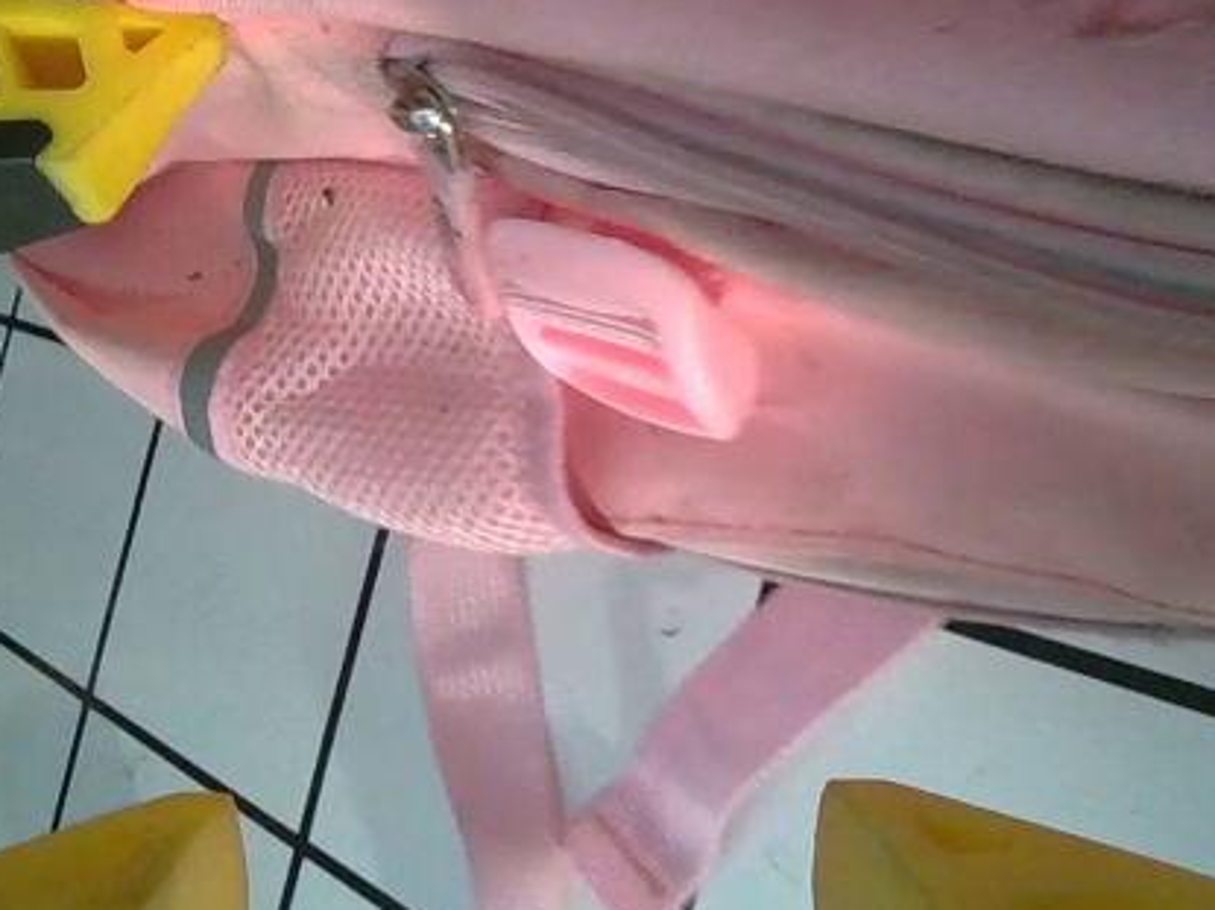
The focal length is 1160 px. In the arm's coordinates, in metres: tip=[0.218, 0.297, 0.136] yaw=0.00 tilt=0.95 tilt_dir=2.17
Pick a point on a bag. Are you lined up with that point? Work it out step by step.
Bag: at (832, 156)
Going straight down, the gripper lands at: (997, 790)
Offset right in the image ≈ 0.022 m (measured in the arm's xy plane; from this camera angle, the point appears left of the landing spot)
Offset up in the image ≈ 0.065 m
Image right, in the arm's axes = (cos(yaw), sin(yaw)) = (cos(0.00), sin(0.00)) = (1.000, 0.000)
Image up, in the arm's axes = (-sin(yaw), cos(yaw)) = (0.000, 1.000)
Move = offset right × image right + offset up × image up = 0.022 × (1.000, 0.000) + 0.065 × (0.000, 1.000) = (0.022, 0.065) m
Goal = tip + move = (0.218, 0.297) + (0.022, 0.065) = (0.240, 0.362) m
Distance to move = √(0.022² + 0.065²) = 0.069 m
Lined up (within 0.02 m)? 0.069 ≥ 0.02, so no
